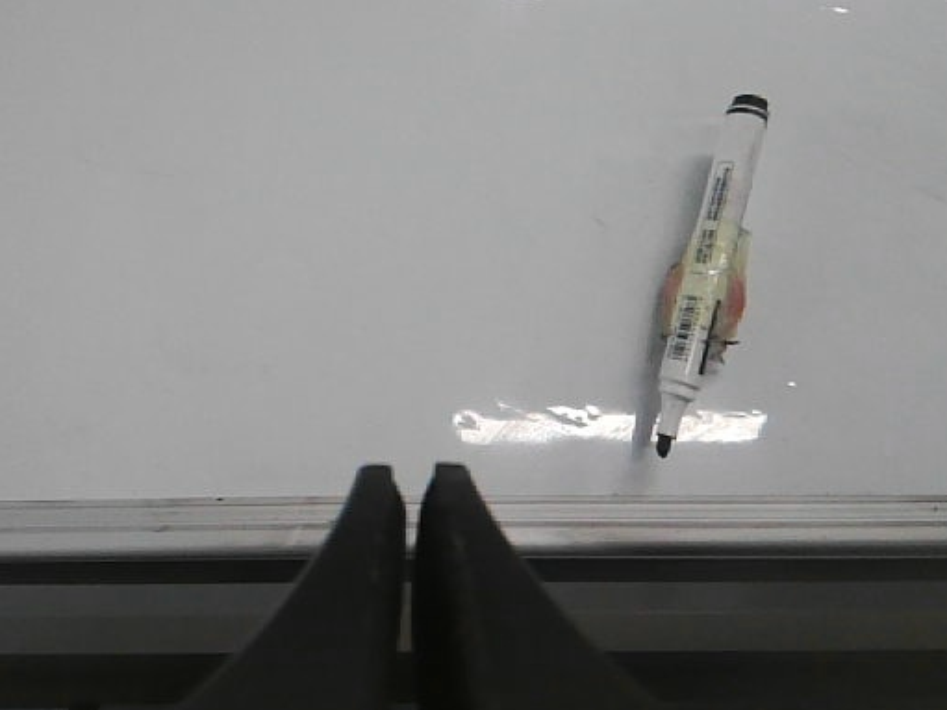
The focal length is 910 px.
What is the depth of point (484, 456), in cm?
33.2
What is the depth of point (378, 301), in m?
0.348
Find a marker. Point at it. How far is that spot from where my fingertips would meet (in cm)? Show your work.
Where the fingertips would meet: at (409, 530), depth: about 11.6 cm
Marker: at (705, 284), depth: about 32.6 cm
Forward = object depth - fingertip depth = 32.6 - 11.6 = 21.0 cm
Right of the fingertips: about 10.4 cm
Down from the fingertips: about -2.8 cm
Straight-line distance = sqrt(forward^2 + right^2 + down^2) = sqrt(21.0^2 + 10.4^2 + (-2.8)^2) = 23.6 cm
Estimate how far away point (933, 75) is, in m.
0.371
